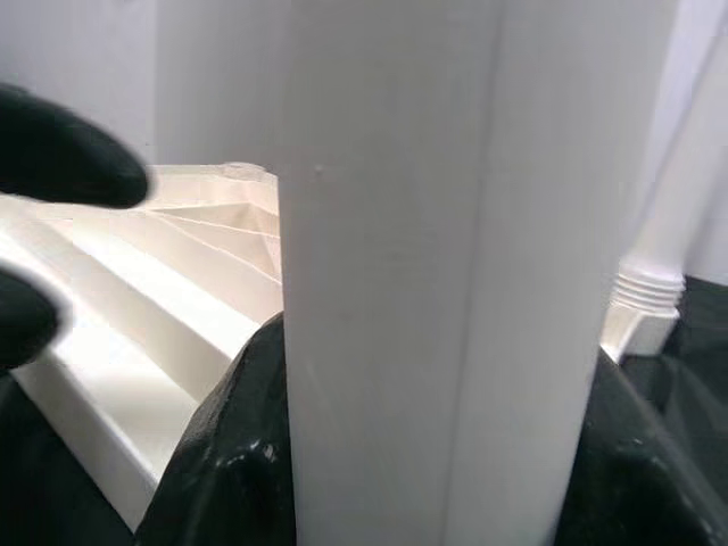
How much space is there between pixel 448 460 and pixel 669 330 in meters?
0.351

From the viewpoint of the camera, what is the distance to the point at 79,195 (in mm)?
121

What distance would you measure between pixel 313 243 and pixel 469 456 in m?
0.031

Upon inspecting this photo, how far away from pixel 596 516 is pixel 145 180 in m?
0.132

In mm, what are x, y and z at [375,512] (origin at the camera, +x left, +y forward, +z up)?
(-1, 56, -30)

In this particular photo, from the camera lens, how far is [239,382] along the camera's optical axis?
62 mm

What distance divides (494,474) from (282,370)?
0.030 m

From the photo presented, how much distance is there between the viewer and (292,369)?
5.8 centimetres

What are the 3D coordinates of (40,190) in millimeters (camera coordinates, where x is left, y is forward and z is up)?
(86, 121, 21)

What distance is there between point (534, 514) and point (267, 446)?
0.110ft

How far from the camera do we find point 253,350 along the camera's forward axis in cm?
6.7

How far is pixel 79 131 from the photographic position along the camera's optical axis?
0.116 meters

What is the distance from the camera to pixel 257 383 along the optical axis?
62 mm

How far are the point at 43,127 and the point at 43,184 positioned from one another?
0.60 inches

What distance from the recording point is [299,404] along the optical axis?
0.057 meters

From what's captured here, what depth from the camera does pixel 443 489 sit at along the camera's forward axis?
0.055m

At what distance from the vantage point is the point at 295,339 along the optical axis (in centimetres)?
5.7

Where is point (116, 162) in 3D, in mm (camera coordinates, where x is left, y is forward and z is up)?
(66, 122, 28)
